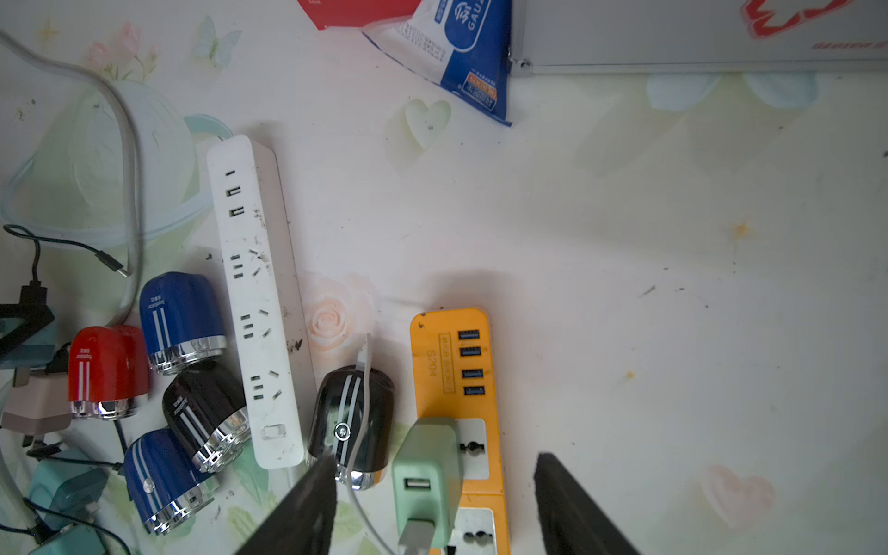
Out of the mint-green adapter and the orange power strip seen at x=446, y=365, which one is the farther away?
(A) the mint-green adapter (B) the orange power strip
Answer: (B)
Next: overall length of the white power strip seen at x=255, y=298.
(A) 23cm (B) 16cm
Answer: (A)
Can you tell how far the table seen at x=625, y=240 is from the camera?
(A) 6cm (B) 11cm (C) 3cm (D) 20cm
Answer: (D)
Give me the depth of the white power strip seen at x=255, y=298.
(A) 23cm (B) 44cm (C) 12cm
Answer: (A)
